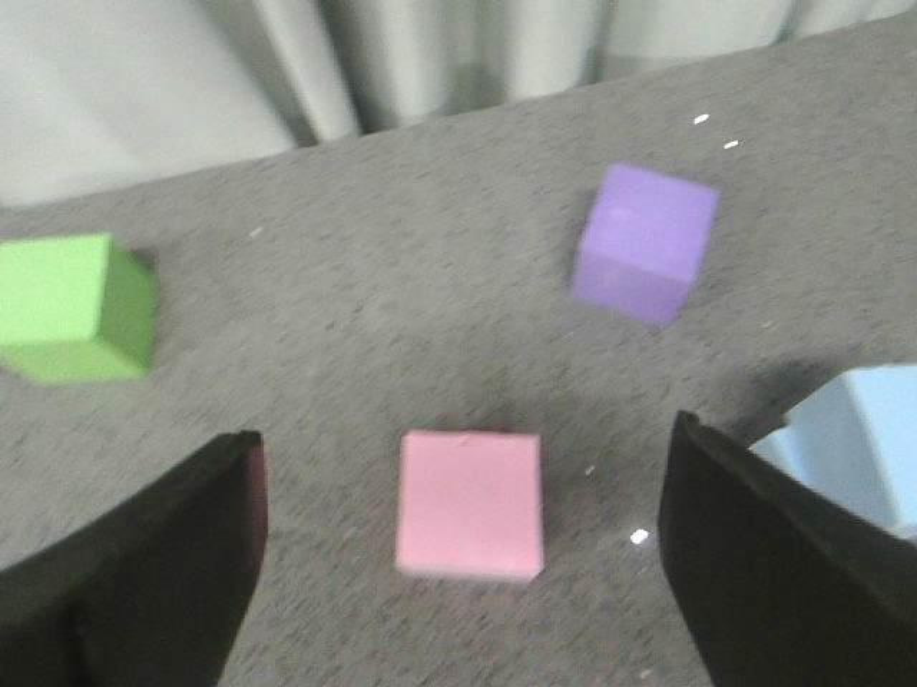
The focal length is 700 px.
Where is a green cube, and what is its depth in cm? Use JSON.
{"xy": [78, 299], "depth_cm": 36.0}
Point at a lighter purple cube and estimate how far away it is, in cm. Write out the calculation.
Position in the image: (651, 221)
Endpoints: (621, 311), (667, 176)
Size in the image = √((667 - 621)² + (311 - 176)²) = 143 px
Real size ≈ 8.0 cm
Depth = focal length × real size / size in the image = 700 × 8.0 / 143 = 39.2 cm
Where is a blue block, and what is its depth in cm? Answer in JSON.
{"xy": [846, 442], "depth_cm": 27.7}
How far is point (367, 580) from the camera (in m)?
0.36
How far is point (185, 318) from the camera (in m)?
0.42
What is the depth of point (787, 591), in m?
0.08
